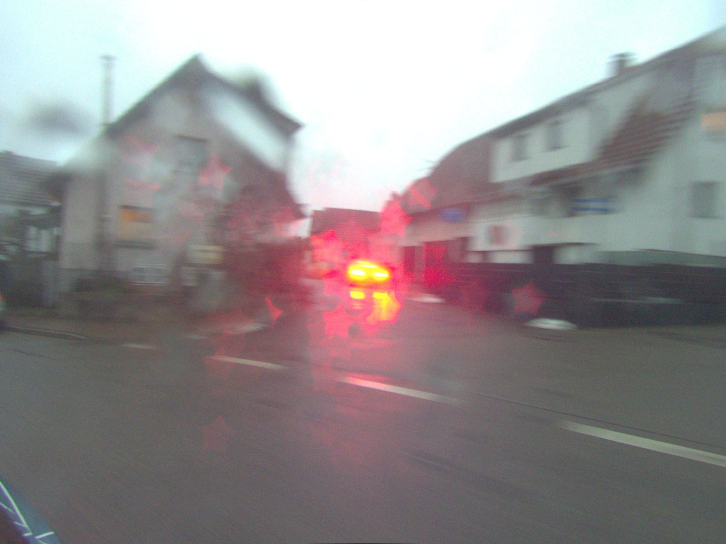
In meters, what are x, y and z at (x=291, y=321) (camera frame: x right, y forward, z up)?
(-1.87, 11.84, -1.26)

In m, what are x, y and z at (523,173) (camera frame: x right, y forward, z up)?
(6.31, 17.71, 3.75)

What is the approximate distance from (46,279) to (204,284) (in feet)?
21.5

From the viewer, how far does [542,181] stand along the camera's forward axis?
50.0ft

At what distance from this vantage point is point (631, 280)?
10.3 meters

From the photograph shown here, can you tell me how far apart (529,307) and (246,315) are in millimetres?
7631

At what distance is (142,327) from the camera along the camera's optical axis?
11.7 metres

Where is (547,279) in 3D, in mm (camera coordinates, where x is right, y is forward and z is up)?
(4553, 11136, -184)

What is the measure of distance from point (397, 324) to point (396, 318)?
77 cm

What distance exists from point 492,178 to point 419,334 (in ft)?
42.0

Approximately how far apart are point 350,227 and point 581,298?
37.3 metres

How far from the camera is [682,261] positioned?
12839 millimetres

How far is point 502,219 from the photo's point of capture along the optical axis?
1668cm

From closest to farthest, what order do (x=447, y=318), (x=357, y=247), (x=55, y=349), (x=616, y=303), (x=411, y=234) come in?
(x=55, y=349) < (x=616, y=303) < (x=447, y=318) < (x=411, y=234) < (x=357, y=247)

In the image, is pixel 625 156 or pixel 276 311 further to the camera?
pixel 276 311

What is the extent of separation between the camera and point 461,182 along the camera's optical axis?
77.7ft

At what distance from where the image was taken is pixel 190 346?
12145mm

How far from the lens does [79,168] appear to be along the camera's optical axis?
15.3 m

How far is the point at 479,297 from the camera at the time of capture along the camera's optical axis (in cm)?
1350

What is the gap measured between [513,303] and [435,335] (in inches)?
137

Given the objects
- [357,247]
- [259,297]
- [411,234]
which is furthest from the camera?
[357,247]

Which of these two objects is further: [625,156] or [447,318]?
[447,318]

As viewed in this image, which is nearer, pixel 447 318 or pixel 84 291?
pixel 447 318
